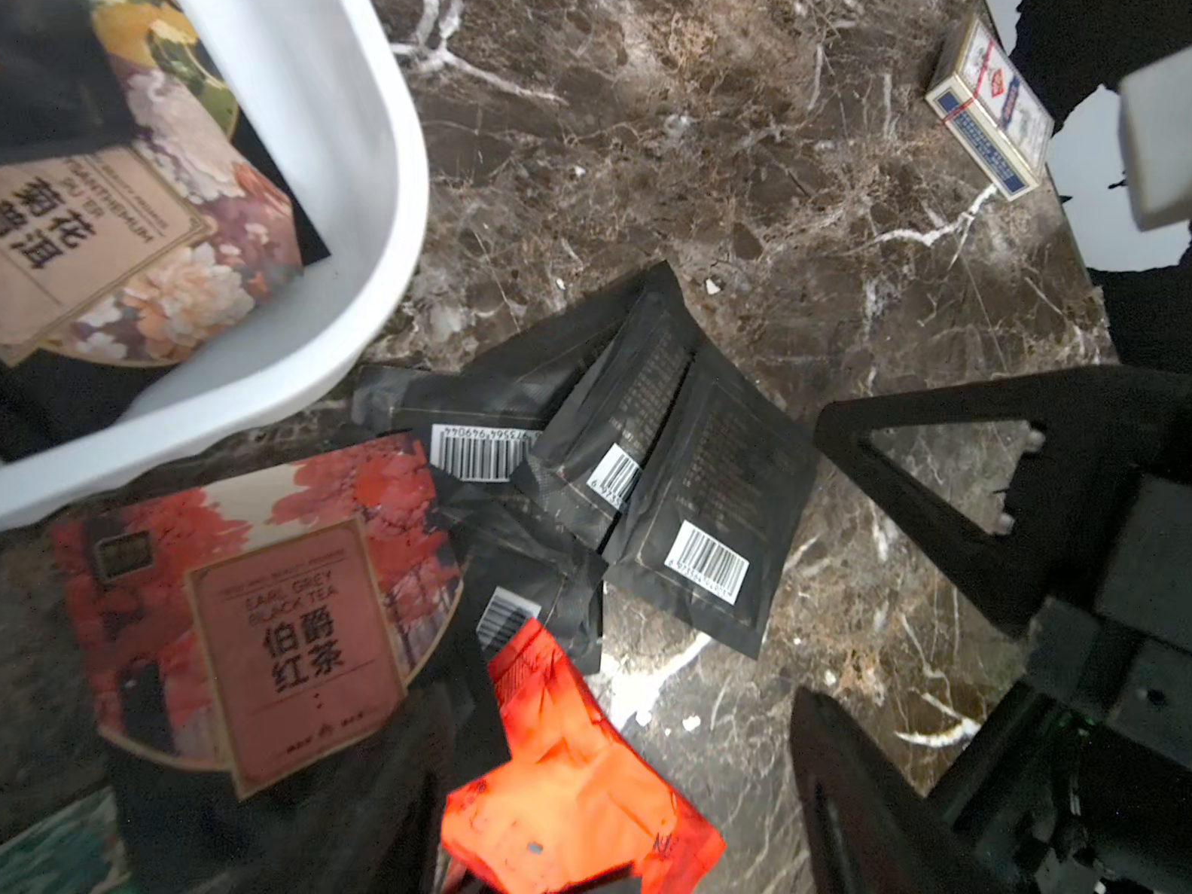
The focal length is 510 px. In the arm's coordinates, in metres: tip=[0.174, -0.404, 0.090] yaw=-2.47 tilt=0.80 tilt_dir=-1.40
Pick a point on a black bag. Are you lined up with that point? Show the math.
Black bag: at (533, 575)
Going straight down, the gripper lands at: (540, 654)
Error right in the picture ~ -0.002 m
Error up in the picture ~ 0.020 m
Picture right, in the arm's axes = (cos(yaw), sin(yaw)) = (cos(-2.47), sin(-2.47)) = (-0.783, -0.622)
Picture up, in the arm's axes = (-sin(yaw), cos(yaw)) = (0.622, -0.783)
Move = error right * picture right + error up * picture up = -0.002 * (-0.783, -0.622) + 0.020 * (0.622, -0.783) = (0.014, -0.014) m
Goal = tip + move = (0.174, -0.404) + (0.014, -0.014) = (0.188, -0.418) m
Distance to move = sqrt(0.014**2 + (-0.014)**2) = 0.01980 m
Lined up (within 0.02 m)? 0.01980 < 0.02, so yes
